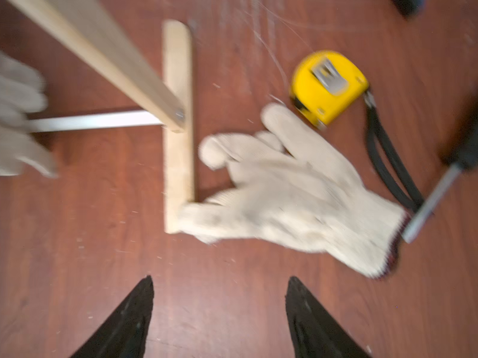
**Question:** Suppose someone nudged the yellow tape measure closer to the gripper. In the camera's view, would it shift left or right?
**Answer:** left

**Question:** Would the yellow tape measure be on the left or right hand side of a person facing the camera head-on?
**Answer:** left

